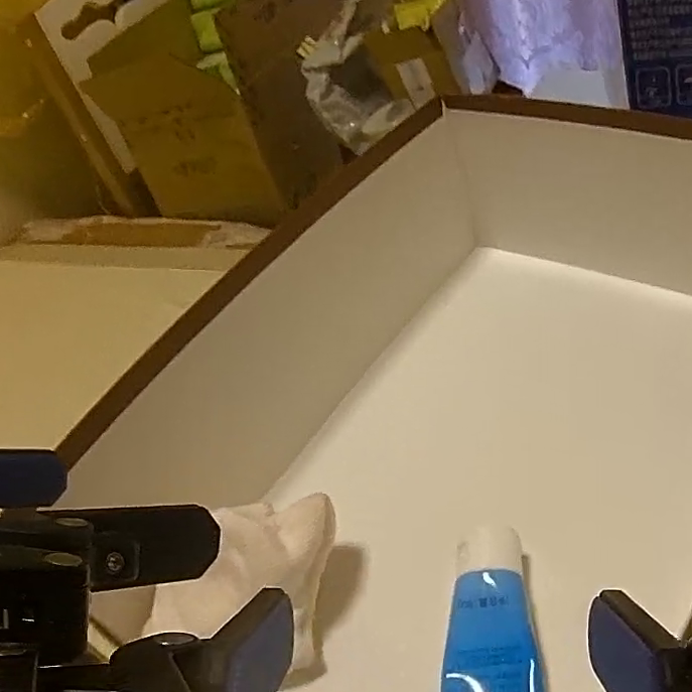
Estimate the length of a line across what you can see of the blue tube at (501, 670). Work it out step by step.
Physical size ≈ 4.2 cm
Opposite edges: (440, 670), (544, 670)
Size in pixels = 544 - 440 = 104 px
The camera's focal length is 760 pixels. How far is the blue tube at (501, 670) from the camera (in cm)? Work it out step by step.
Distance from the camera = focal length × physical size / size in pixels = 760 × 4.2 / 104 = 30.7 cm
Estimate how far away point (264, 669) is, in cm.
11.1
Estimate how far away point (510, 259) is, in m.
0.485
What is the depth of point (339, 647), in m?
0.328
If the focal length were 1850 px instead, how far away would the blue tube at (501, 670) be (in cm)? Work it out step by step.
Distance from the camera = focal length × physical size / size in pixels = 1850 × 4.2 / 104 = 74.7 cm
